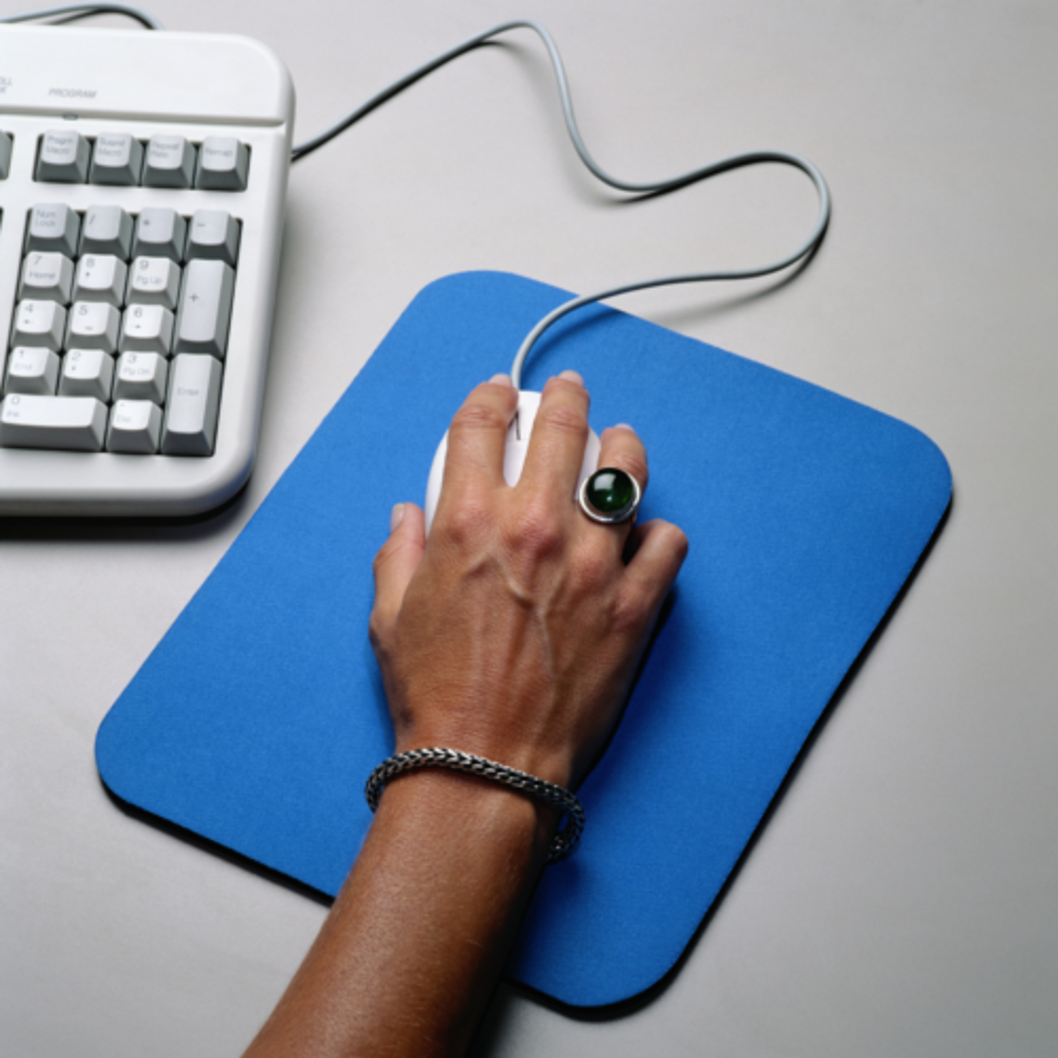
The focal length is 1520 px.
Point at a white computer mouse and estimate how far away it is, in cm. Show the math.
Pixel: (508, 453)
Edge pixels: (426, 483), (593, 430)
Span in the image = sqrt((593 - 426)**2 + (483 - 430)**2) = 175 px
Physical span ~ 6.3 cm
Distance from the camera = focal length * physical span / span in the image = 1520 * 6.3 / 175 = 54.7 cm
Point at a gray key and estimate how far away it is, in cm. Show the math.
Pixel: (204, 309)
Edge pixels: (199, 352), (210, 261)
Span in the image = sqrt((210 - 199)**2 + (352 - 261)**2) = 92 px
Physical span ~ 3.4 cm
Distance from the camera = focal length * physical span / span in the image = 1520 * 3.4 / 92 = 56.2 cm
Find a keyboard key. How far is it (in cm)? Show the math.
Pixel: (191, 407)
Edge pixels: (185, 453), (199, 356)
Span in the image = sqrt((199 - 185)**2 + (453 - 356)**2) = 98 px
Physical span ~ 3.6 cm
Distance from the camera = focal length * physical span / span in the image = 1520 * 3.6 / 98 = 55.8 cm
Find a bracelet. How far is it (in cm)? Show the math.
Pixel: (485, 773)
Edge pixels: (384, 760), (582, 815)
Span in the image = sqrt((582 - 384)**2 + (815 - 760)**2) = 205 px
Physical span ~ 6.7 cm
Distance from the camera = focal length * physical span / span in the image = 1520 * 6.7 / 205 = 49.7 cm
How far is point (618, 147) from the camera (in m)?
0.63
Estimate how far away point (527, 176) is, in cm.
62.6
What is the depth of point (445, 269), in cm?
61.0
